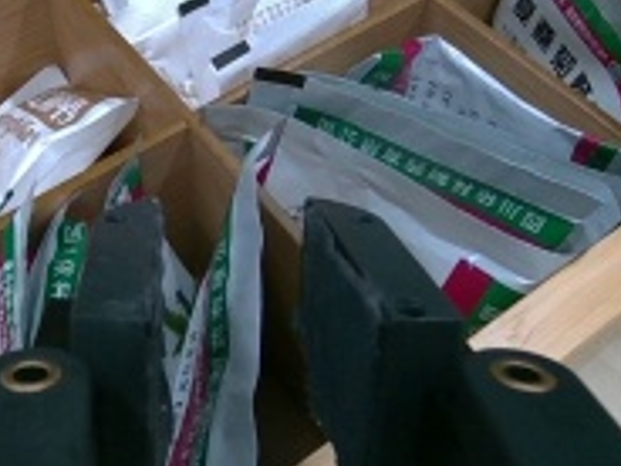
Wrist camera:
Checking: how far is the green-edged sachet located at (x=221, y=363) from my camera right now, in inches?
The z-distance from the camera to the green-edged sachet located at (x=221, y=363) is 4.4 in.
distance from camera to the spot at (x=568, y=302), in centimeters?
Measured from the camera, the spot at (x=568, y=302) is 14.1 cm away.
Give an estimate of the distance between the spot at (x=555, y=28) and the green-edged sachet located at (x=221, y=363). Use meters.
The 3D distance between the spot at (x=555, y=28) and the green-edged sachet located at (x=221, y=363) comes to 0.124 m.
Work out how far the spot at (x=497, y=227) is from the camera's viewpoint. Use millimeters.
The camera is separated from the spot at (x=497, y=227) by 144 mm.
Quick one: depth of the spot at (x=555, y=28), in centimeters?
The spot at (x=555, y=28) has a depth from the camera of 18.6 cm.
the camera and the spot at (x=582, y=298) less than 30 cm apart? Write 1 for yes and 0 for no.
1
